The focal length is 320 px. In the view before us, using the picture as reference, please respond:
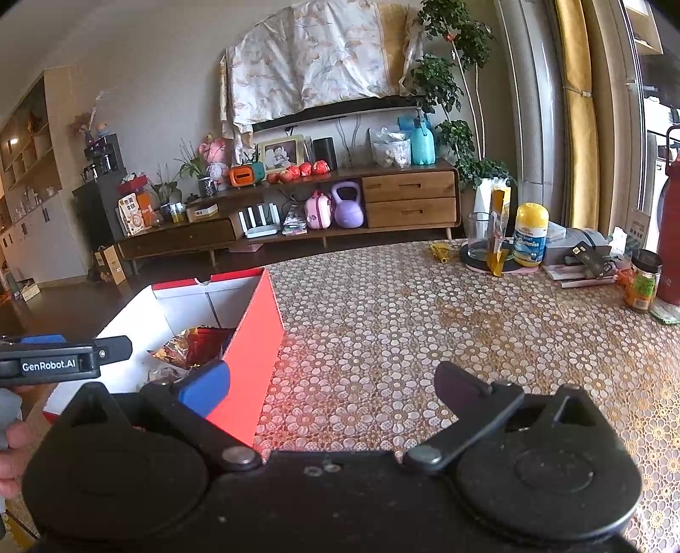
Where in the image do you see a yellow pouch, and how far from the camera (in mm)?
(500, 229), 453 mm

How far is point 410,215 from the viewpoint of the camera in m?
1.584

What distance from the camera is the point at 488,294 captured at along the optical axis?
0.440m

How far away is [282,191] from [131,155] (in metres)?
1.433

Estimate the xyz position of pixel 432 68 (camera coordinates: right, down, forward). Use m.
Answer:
(0.484, -1.087, 1.229)

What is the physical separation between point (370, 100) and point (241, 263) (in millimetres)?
1259

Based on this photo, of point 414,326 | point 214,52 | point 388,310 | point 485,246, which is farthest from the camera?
point 214,52

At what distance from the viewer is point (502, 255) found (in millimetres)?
511

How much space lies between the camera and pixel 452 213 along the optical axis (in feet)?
5.025

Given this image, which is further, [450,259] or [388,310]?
[450,259]

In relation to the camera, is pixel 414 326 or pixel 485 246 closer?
pixel 414 326

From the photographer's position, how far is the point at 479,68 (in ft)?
4.082

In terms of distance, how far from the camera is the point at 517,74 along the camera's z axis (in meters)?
1.091

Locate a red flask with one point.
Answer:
(669, 221)

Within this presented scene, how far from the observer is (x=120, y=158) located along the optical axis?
2.025 meters

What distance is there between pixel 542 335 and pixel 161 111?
2512 millimetres

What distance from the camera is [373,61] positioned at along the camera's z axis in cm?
138.6

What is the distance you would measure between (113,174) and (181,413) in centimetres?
274.4

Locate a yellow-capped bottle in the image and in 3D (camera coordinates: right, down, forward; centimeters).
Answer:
[529, 234], at (32.2, -9.2, 44.6)

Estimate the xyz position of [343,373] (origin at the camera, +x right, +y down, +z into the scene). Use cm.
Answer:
(1.1, 9.6, 35.8)

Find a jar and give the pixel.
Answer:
(641, 280)

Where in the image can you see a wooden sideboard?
[297,212]
